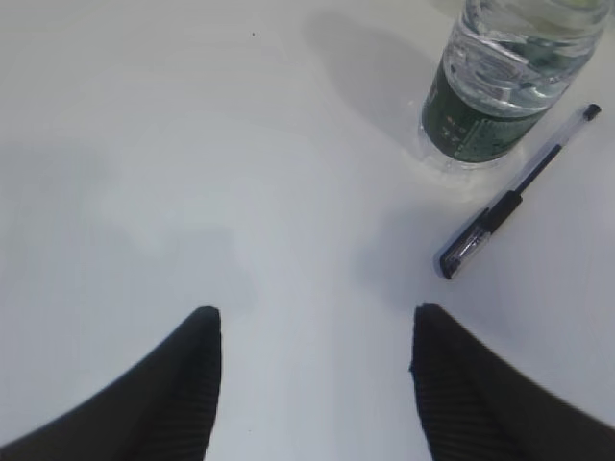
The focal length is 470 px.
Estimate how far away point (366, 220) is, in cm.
29.9
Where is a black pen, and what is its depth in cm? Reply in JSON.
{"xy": [492, 218], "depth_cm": 29.0}
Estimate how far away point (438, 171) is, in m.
0.305
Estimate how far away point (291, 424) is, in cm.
26.8
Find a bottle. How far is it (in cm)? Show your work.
Pixel: (515, 53)
Edge pixels: (447, 44), (563, 91)
Apparent size = √((563 - 447)² + (91 - 44)²) = 125 px
Real size ≈ 5.5 cm
Depth = focal length · real size / apparent size = 470 · 5.5 / 125 = 20.7 cm
